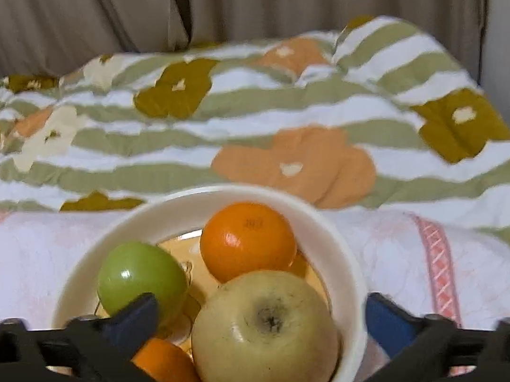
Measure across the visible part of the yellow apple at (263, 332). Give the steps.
True span: about 6.8 cm
Opposite edges: (191, 332), (338, 332)
Span in pixels = 338 - 191 = 147 px
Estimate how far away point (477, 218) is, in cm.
41.7
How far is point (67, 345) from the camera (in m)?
0.078
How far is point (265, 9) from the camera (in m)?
1.075
